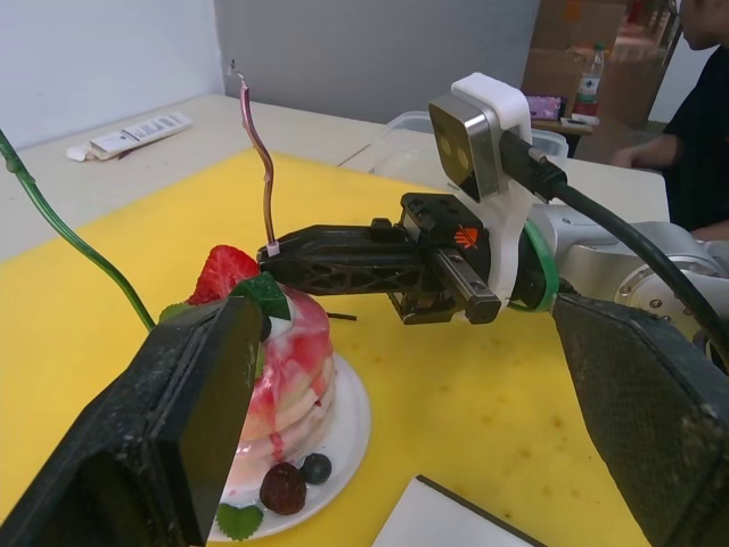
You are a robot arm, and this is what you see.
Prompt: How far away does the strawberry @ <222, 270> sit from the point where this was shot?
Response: 17.3 centimeters.

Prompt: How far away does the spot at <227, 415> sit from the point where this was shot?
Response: 7.5 centimeters.

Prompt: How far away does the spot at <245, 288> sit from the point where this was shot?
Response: 16.0 centimeters.

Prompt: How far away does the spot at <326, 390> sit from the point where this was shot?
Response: 19.6 centimeters.

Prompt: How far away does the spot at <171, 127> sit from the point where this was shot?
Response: 58.7 centimeters.

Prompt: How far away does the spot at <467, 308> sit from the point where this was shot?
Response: 17.7 centimeters.

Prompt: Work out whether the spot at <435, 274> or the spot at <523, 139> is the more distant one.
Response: The spot at <435, 274>.

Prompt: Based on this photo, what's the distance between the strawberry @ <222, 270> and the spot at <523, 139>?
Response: 12.3 centimeters.

